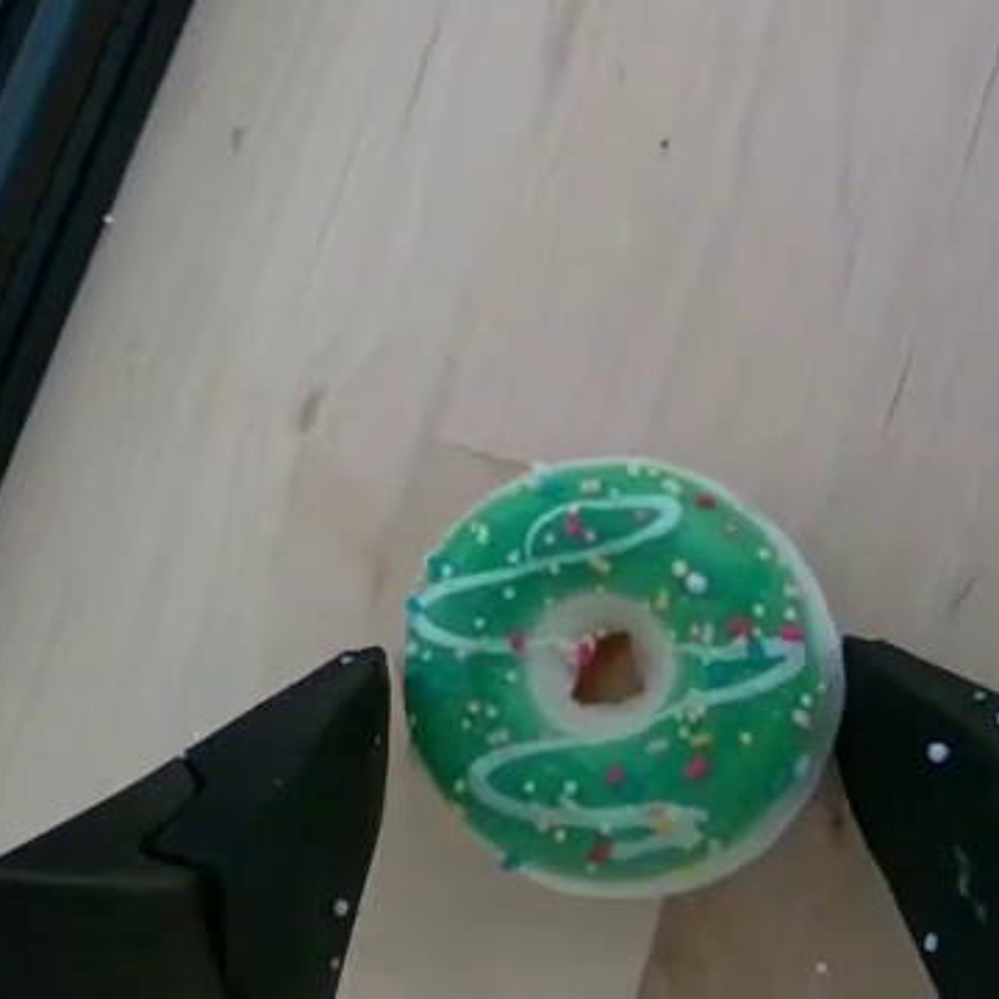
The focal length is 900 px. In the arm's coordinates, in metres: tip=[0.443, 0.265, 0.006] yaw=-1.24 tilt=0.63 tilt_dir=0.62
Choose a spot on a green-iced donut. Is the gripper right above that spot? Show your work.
Green-iced donut: at (622, 795)
Where the gripper would land: (605, 666)
Gap right in the picture ≈ 0.004 m
Gap up in the picture ≈ -0.014 m
Picture right, in the arm's axes = (cos(yaw), sin(yaw)) = (cos(-1.24), sin(-1.24)) = (0.325, -0.946)
Picture up, in the arm's axes = (-sin(yaw), cos(yaw)) = (0.946, 0.325)
Move = gap right × picture right + gap up × picture up = 0.004 × (0.325, -0.946) + (-0.014) × (0.946, 0.325) = (-0.012, -0.008) m
New position = tip + move = (0.443, 0.265) + (-0.012, -0.008) = (0.431, 0.257) m
Distance to move = √((-0.012)² + (-0.008)²) = 0.014 m
Lined up (within 0.02 m)? 0.014 < 0.02, so yes
